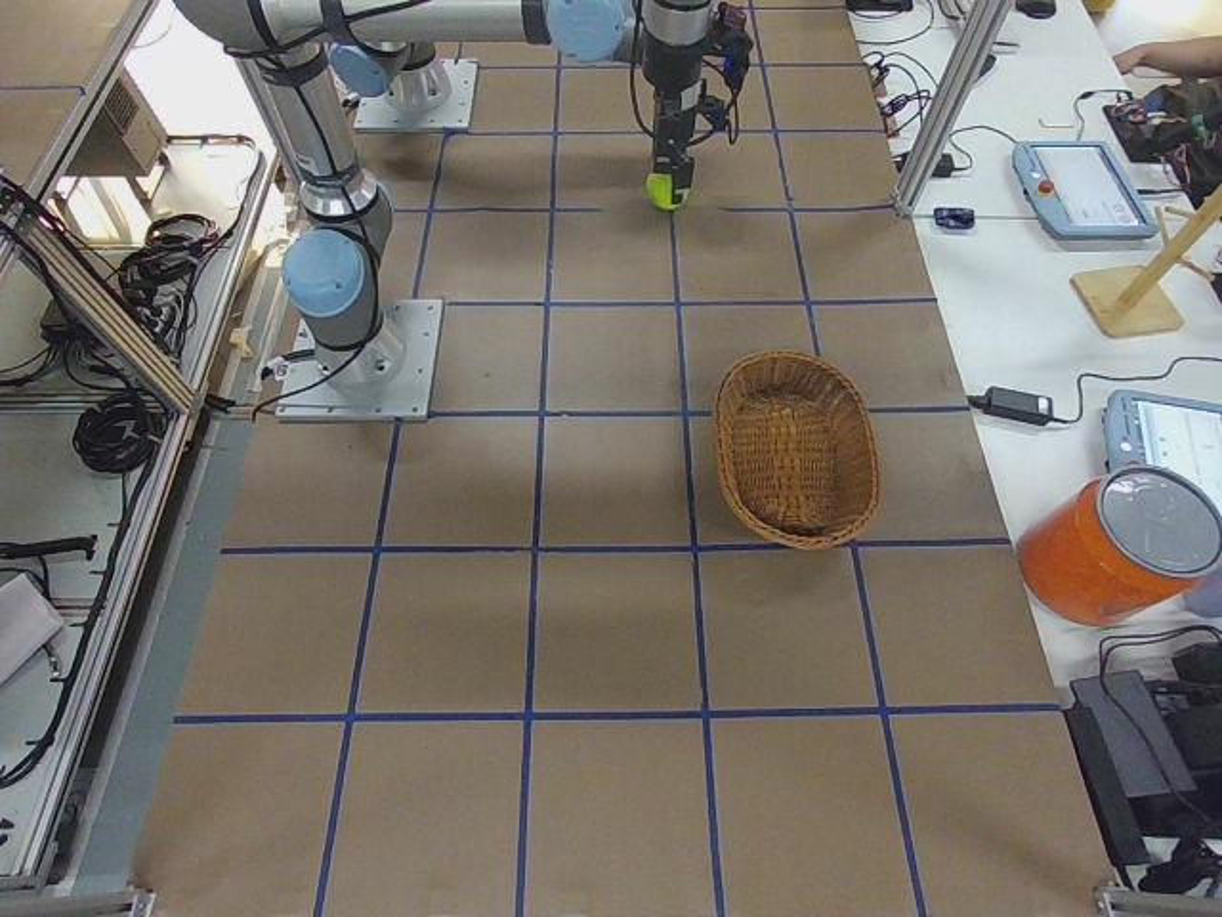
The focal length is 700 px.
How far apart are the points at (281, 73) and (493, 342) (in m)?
0.514
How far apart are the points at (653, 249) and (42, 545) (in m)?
1.680
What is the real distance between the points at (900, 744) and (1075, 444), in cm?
66.4
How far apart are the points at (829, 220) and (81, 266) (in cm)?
161.3
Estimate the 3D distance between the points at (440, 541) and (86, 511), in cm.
134.3
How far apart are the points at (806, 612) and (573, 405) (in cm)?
49.4
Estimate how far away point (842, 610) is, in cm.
101.4
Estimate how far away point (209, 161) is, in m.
2.494
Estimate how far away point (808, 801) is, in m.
0.892
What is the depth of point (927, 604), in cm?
101.6
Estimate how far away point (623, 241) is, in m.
1.386
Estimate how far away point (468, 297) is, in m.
1.309
